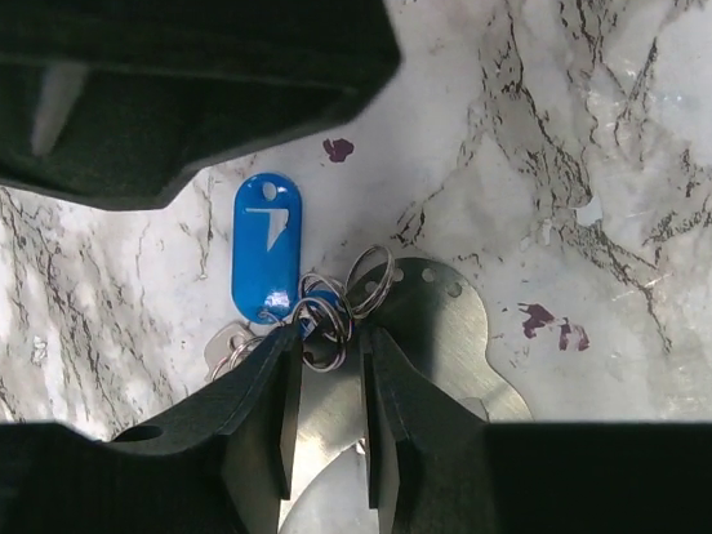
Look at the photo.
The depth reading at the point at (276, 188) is 16.4 centimeters.
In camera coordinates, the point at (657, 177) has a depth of 13.7 centimeters.
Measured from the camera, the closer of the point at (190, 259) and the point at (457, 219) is the point at (457, 219).
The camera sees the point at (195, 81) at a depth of 6.4 centimeters.
